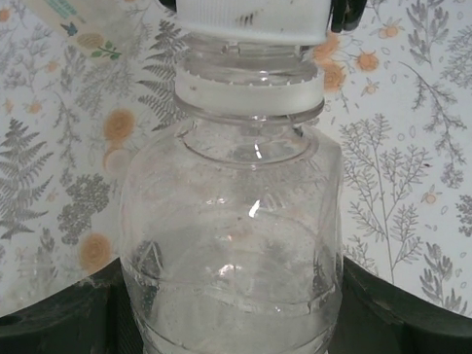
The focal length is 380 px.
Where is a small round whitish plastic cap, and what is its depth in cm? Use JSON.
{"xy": [272, 6], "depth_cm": 6.4}
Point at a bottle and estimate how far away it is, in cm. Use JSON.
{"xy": [71, 1], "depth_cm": 36.0}
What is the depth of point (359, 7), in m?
0.069
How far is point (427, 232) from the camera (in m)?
0.329
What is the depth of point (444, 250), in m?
0.323
